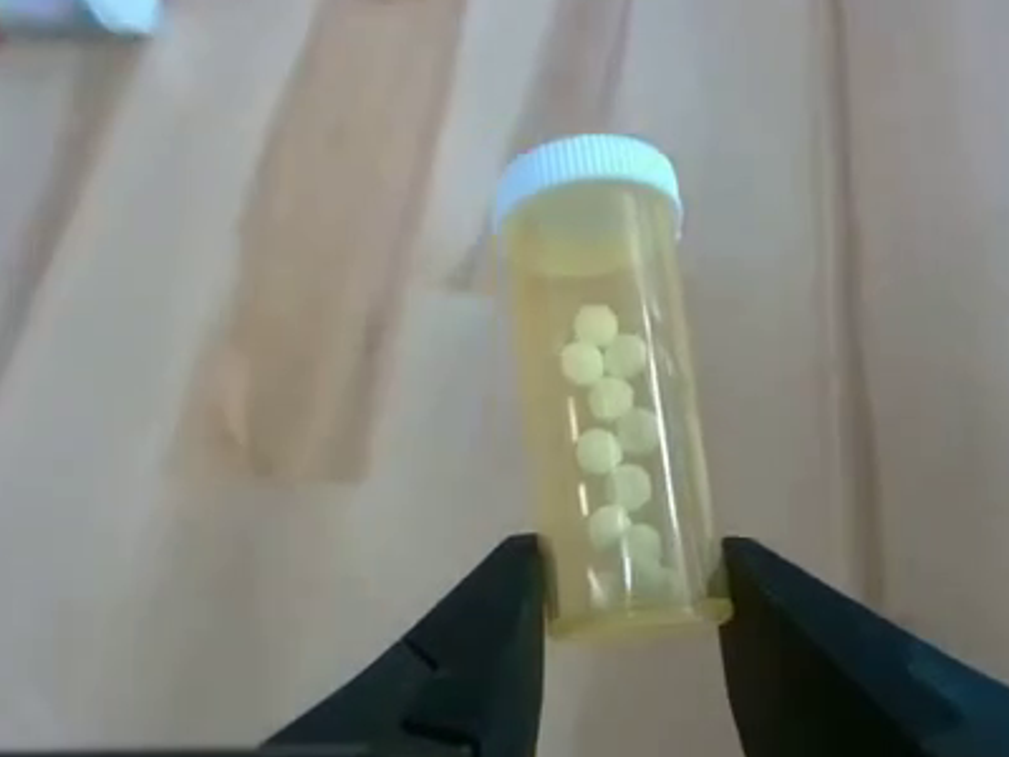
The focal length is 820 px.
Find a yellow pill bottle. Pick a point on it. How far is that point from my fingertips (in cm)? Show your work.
Where the fingertips would meet: at (651, 576), depth ≈ 10.9 cm
Yellow pill bottle: at (586, 205), depth ≈ 10.2 cm
Forward = object depth − fingertip depth = 10.2 − 10.9 = -0.7 cm
Right of the fingertips ≈ -0.9 cm
Down from the fingertips ≈ -4.7 cm
Distance = √(forward² + right² + down²) = √((-0.7)² + (-0.9)² + (-4.7)²) = 4.8 cm
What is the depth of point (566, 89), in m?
0.207
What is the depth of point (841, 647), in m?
0.074
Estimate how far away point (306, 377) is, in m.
0.177
